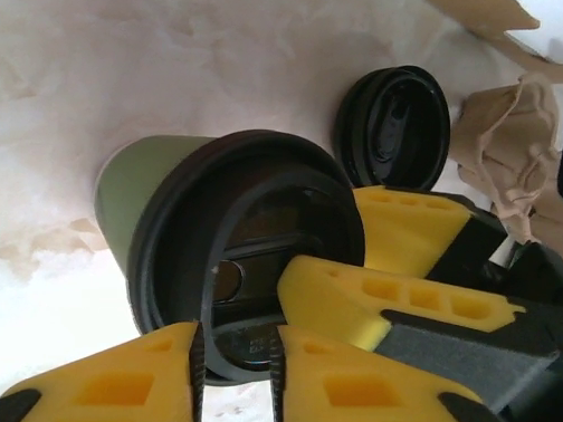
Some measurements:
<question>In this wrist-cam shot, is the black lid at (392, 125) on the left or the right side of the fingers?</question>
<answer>Right.</answer>
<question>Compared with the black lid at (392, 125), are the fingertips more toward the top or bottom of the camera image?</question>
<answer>Bottom.</answer>
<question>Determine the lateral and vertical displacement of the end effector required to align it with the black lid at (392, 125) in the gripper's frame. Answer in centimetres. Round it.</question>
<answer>11cm right / 2cm down.</answer>
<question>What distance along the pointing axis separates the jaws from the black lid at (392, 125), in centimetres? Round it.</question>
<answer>Roughly 22cm.</answer>
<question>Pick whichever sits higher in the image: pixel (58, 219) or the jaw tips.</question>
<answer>Pixel (58, 219).</answer>
